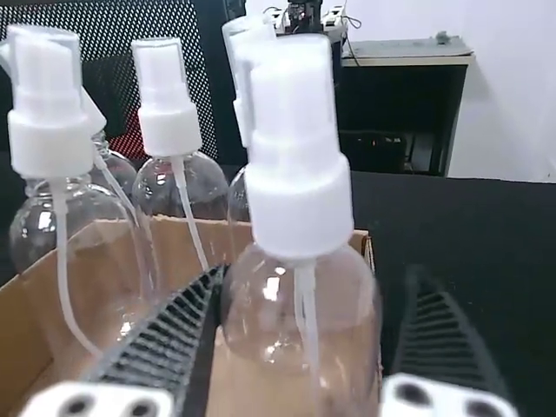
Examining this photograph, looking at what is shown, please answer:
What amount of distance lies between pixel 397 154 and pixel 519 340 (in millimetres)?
1429

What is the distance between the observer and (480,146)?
5.215 ft

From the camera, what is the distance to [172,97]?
13.9cm

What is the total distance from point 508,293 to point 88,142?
223 mm

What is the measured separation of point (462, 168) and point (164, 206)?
171.9 cm

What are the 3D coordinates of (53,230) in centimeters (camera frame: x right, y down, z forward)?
(-7.0, 0.8, 12.7)

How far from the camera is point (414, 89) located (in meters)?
1.534

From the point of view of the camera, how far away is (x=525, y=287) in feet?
0.732

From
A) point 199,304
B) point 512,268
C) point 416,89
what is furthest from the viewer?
point 416,89

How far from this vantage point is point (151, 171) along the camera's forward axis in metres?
0.157

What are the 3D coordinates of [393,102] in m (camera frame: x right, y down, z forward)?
(0.484, -0.416, 1.586)

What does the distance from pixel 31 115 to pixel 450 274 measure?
22.5 cm

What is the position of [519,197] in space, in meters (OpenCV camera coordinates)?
(0.191, -0.006, 0.306)

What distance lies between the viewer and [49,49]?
109 mm

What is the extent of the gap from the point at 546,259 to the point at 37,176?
270 millimetres

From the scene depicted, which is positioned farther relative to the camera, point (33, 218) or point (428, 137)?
point (428, 137)

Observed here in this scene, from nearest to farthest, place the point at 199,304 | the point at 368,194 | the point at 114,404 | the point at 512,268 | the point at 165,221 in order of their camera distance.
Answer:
1. the point at 114,404
2. the point at 199,304
3. the point at 165,221
4. the point at 512,268
5. the point at 368,194

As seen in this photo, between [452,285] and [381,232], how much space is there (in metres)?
0.064

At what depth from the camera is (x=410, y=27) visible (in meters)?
1.672

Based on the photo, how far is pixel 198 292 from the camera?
0.112 meters

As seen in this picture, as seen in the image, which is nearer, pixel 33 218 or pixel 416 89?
pixel 33 218

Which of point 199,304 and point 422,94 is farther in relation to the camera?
point 422,94

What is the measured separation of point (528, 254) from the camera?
0.809 ft
